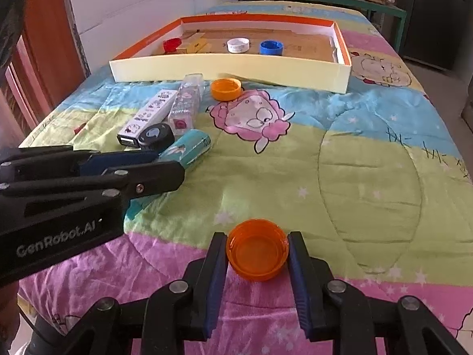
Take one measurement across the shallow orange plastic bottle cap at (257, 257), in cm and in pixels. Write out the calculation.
Real size ≈ 3.1 cm
Edge pixels: (257, 218), (257, 281)
Apparent size = 281 - 218 = 63 px
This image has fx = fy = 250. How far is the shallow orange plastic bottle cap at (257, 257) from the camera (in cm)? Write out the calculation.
Distance = focal length · real size / apparent size = 250 · 3.1 / 63 = 12.3 cm
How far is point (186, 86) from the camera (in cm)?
22.4
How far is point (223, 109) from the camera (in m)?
0.23
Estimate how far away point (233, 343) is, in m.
0.10
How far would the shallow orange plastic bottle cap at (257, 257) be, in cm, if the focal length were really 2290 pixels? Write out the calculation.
Distance = focal length · real size / apparent size = 2290 · 3.1 / 63 = 112.7 cm
